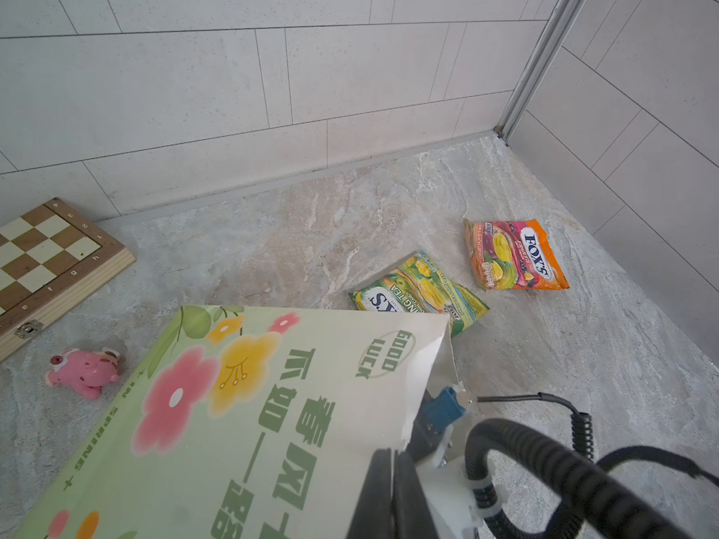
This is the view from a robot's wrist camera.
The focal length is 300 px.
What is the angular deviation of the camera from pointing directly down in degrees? 35
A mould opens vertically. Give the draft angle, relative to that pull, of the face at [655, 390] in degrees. 90
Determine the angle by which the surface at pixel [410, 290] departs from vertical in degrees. 80
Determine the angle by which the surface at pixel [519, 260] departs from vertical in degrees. 78
